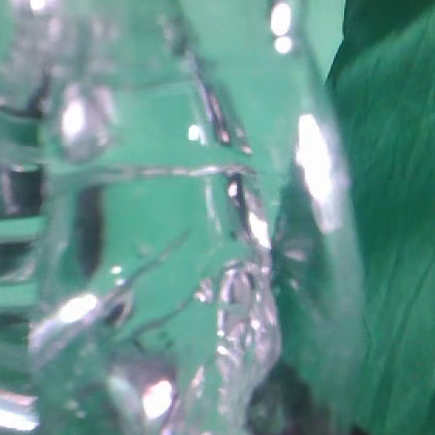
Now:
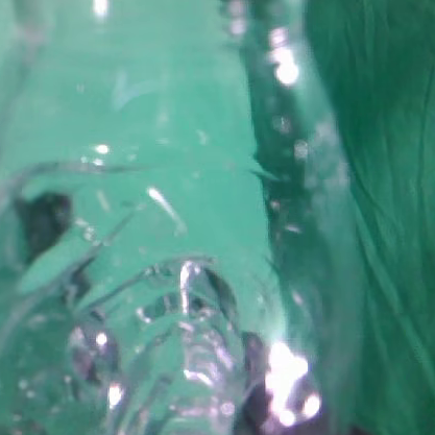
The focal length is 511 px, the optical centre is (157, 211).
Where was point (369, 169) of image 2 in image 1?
[368, 276]
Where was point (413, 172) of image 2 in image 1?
[406, 297]
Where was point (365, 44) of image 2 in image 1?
[410, 164]
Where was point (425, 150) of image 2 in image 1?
[425, 282]
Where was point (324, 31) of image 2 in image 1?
[378, 136]
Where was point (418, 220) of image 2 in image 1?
[394, 342]
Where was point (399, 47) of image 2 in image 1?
out of view
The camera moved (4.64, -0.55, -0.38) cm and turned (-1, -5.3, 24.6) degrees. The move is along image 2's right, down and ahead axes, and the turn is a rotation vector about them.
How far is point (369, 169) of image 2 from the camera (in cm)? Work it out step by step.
Same point in image 1: (368, 276)
Lens distortion: small
Corrected for the turn = (368, 276) rotated by (1, 5.3, -24.6) degrees = (431, 162)
Disparity in x = 431 − 369 = 62 px
Pixels from centre = 431 − 157 = 274 px
Depth = (focal length × move right − pixels from centre × move ahead) ÷ disparity = (511 × 4.64 − 274 × (-0.38)) ÷ 62 = (2371.04 − (-104.12)) ÷ 62 = 2475.16 ÷ 62 = 39.9 cm
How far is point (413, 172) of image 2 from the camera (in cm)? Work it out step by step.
Same point in image 1: (406, 297)
Lens distortion: small
Corrected for the turn = (406, 297) rotated by (1, 5.3, -24.6) degrees = (478, 165)
Disparity in x = 478 − 413 = 65 px
Pixels from centre = 478 − 157 = 321 px
Depth = (focal length × move right − pixels from centre × move ahead) ÷ disparity = (511 × 4.64 − 321 × (-0.38)) ÷ 65 = (2371.04 − (-121.98)) ÷ 65 = 2493.02 ÷ 65 = 38.4 cm
